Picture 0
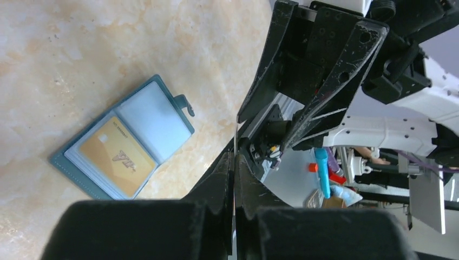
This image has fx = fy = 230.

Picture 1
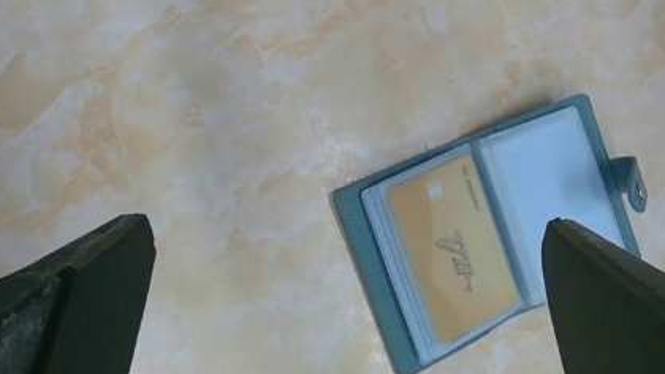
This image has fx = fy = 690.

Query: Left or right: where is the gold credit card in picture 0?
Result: left
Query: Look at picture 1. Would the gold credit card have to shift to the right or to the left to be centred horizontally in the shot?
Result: left
